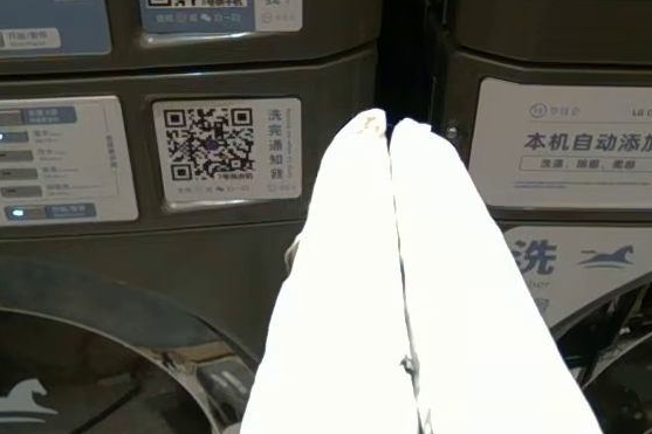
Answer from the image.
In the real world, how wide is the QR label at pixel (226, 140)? 3.9 in
